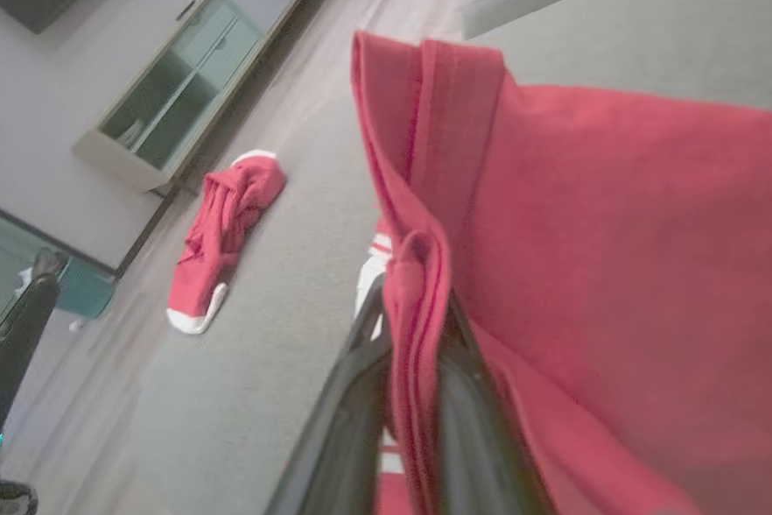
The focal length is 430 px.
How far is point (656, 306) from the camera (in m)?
0.127
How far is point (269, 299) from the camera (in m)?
0.374
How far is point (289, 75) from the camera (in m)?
2.217
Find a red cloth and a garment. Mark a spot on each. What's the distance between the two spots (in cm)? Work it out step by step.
Red cloth: at (698, 253), depth ≈ 12.4 cm
Garment: at (240, 187), depth ≈ 47.9 cm
Difference across the image ≈ 27.9 cm
Depth difference = 47.9 - 12.4 = 35.5 cm
Distance = sqrt(difference across the image^2 + depth difference^2) = sqrt(27.9^2 + 35.5^2) = 45.2 cm
